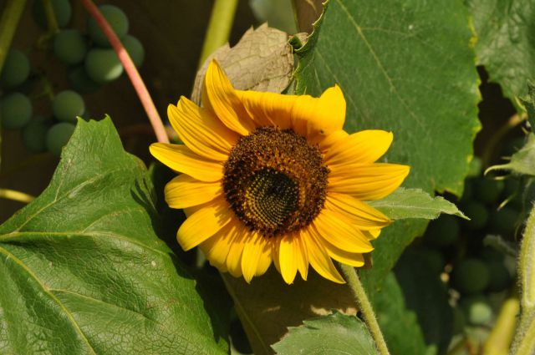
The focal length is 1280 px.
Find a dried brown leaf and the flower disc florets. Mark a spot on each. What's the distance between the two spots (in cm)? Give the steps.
Dried brown leaf: pixel (253, 62), depth ≈ 49.6 cm
Flower disc florets: pixel (275, 180), depth ≈ 46.3 cm
Difference in the image plane ≈ 4.6 cm
Depth difference = 49.6 − 46.3 = 3.3 cm
Straight-line distance = √(difference in the image plane² + depth difference²) = √(4.6² + 3.3²) = 5.7 cm
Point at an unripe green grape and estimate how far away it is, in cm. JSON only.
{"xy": [113, 21], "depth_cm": 55.0}
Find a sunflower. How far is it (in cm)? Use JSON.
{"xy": [276, 181], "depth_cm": 46.3}
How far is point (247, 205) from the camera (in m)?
0.465
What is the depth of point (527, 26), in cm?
58.1
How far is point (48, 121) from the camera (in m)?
0.558
